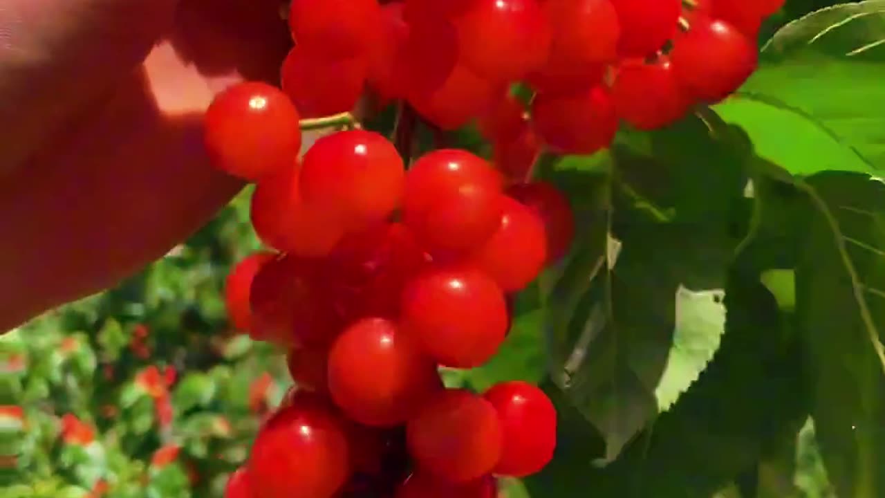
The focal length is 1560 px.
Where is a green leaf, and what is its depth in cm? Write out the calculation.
Position in the image: (646, 277)
Endpoints: (606, 460), (694, 117)
Span in the image = sqrt((694 - 606)^2 + (460 - 117)^2) = 354 px
Real span ≈ 7.2 cm
Distance = focal length * real span / span in the image = 1560 * 7.2 / 354 = 31.7 cm
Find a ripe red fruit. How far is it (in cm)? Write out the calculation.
Position in the image: (379, 373)
Endpoints: (338, 337), (417, 407)
Span in the image = sqrt((417 - 338)^2 + (407 - 337)^2) = 106 px
Real span ≈ 1.7 cm
Distance = focal length * real span / span in the image = 1560 * 1.7 / 106 = 25.0 cm
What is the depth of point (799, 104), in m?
0.33
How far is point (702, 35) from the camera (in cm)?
28.6
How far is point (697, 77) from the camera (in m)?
0.29
